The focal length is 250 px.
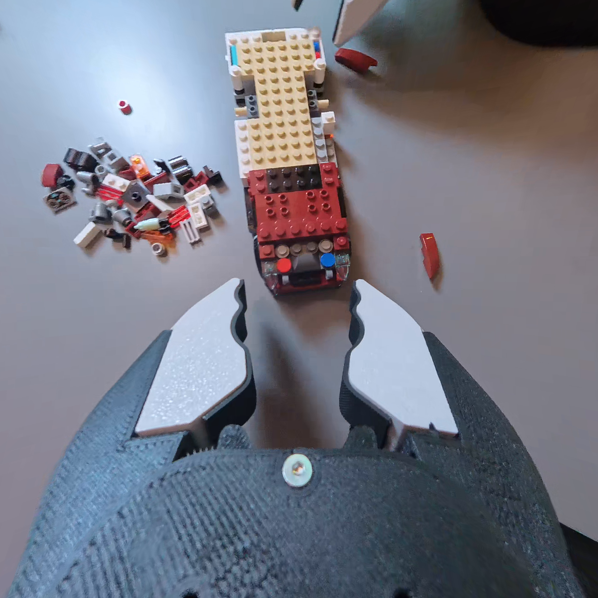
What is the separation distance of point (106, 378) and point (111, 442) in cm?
12.1

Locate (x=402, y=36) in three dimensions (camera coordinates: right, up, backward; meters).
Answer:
(0.081, 0.204, -0.196)

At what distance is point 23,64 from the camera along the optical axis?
0.597ft

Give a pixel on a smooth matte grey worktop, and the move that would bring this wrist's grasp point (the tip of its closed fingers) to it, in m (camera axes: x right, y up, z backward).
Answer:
(485, 162), offset (0.135, 0.090, -0.037)

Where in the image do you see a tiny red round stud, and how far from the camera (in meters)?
(124,106), 0.175 meters

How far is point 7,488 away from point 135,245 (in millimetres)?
155

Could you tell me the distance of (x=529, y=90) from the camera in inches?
7.54

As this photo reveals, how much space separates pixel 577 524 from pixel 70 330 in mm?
325

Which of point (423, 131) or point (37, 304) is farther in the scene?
point (423, 131)

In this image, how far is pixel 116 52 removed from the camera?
18.6 centimetres

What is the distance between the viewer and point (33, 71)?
18.1 centimetres

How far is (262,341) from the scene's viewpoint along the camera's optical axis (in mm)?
159

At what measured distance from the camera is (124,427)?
0.061 meters

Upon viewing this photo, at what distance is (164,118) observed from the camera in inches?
7.06

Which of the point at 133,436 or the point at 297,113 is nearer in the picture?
the point at 133,436

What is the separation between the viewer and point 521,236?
6.84 inches

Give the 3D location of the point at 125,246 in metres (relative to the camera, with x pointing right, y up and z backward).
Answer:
(-0.112, 0.034, -0.162)

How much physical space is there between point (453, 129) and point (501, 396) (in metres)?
0.189

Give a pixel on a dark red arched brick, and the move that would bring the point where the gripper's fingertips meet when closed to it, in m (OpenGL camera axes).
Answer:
(354, 59), offset (0.041, 0.166, -0.039)

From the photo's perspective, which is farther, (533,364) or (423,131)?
(423,131)

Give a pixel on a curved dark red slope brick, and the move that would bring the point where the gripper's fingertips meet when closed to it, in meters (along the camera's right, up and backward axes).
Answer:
(429, 254), offset (0.086, 0.020, -0.019)
